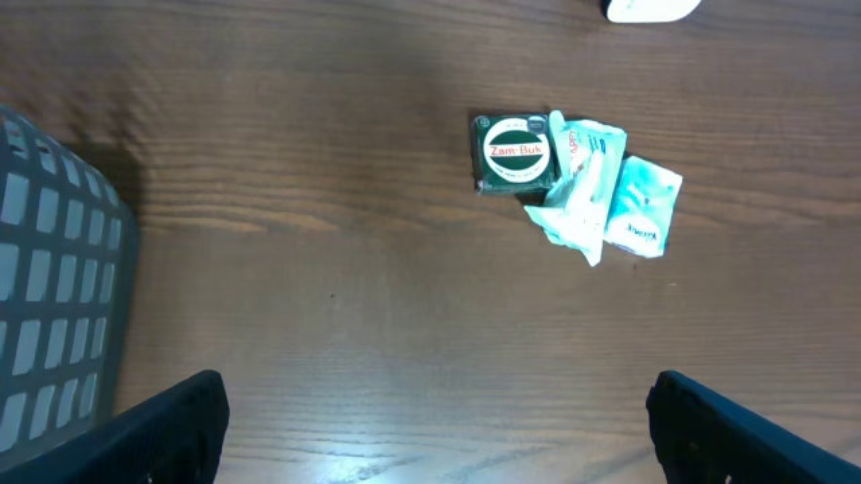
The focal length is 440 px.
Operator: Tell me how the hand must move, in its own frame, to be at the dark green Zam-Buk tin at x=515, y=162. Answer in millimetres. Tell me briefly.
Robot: It's 68 millimetres right, 26 millimetres down and 284 millimetres forward.
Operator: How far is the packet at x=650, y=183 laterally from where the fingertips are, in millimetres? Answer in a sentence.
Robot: Lining my fingers up with the packet at x=650, y=183 takes a sideways move of 182 millimetres right.
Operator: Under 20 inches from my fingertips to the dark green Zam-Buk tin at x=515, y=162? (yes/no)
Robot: yes
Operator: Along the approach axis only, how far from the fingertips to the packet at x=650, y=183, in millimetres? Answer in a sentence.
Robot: For the fingertips to be even with the packet at x=650, y=183, the arm must advance 280 millimetres.
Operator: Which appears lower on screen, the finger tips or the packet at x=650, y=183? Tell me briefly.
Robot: In the picture, the finger tips appear lower than the packet at x=650, y=183.
